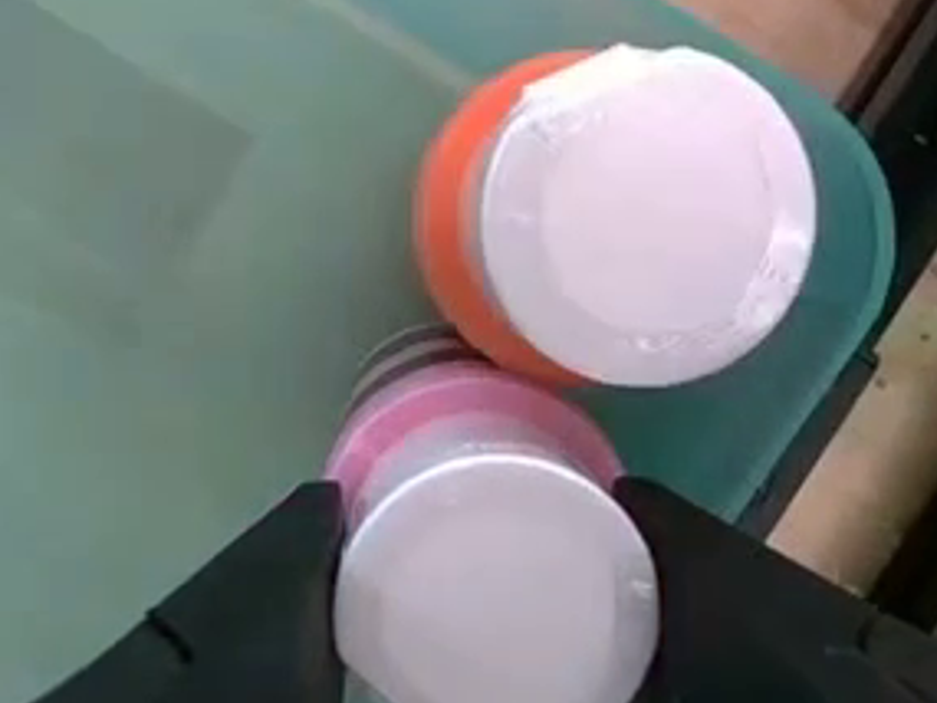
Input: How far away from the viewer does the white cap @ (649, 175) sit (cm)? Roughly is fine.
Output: The white cap @ (649, 175) is at a depth of 8 centimeters.
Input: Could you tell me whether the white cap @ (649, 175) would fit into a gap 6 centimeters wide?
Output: Yes.
